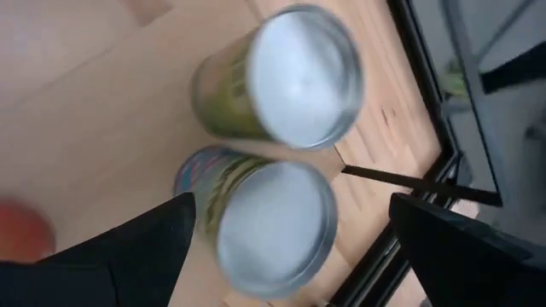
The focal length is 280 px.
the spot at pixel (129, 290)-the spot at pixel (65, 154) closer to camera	spot at pixel (129, 290)
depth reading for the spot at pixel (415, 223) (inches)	3.6
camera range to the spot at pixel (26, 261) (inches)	6.2
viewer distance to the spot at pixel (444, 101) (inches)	16.0
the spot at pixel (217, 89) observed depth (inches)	6.1
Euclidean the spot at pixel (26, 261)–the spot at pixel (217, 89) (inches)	5.8
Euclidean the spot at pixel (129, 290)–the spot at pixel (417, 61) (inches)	16.9
